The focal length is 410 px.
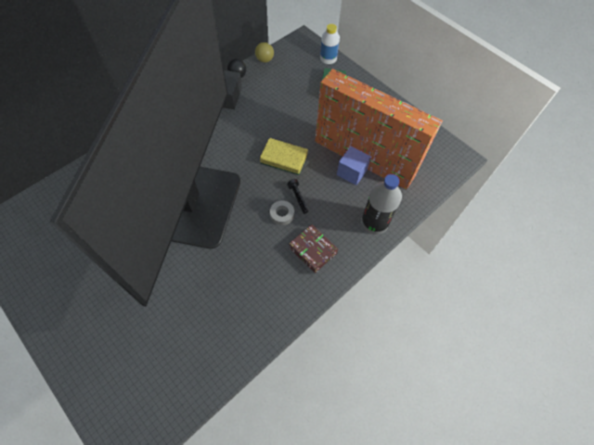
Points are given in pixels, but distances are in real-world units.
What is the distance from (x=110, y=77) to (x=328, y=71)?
2.137 ft

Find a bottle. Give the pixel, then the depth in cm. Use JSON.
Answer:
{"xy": [329, 44], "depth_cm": 121.7}

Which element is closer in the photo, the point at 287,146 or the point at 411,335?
the point at 287,146

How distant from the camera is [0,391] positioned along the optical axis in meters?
1.685

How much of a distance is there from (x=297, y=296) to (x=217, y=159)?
1.418 feet

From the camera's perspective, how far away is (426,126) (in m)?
0.890

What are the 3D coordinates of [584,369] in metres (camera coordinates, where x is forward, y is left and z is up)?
(1.777, -1.243, -0.636)

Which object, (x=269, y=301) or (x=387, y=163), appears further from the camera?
(x=387, y=163)

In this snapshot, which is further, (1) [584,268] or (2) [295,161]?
(1) [584,268]

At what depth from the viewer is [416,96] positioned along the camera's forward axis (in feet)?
4.734

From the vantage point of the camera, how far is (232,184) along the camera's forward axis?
1.053m

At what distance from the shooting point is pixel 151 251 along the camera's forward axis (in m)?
0.790

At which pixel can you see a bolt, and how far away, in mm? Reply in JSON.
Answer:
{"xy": [299, 197], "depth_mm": 1026}

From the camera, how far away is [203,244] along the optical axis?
3.195 ft

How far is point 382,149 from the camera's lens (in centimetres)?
100.1

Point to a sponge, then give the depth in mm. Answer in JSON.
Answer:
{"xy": [283, 156], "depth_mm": 1079}

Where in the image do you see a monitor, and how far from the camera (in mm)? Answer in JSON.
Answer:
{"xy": [155, 158], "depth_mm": 730}

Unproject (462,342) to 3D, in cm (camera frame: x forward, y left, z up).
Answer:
(181.9, -73.4, -53.2)

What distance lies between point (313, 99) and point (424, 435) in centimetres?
137.2

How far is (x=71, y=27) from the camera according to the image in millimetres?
1055

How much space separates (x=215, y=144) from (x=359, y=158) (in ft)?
1.293
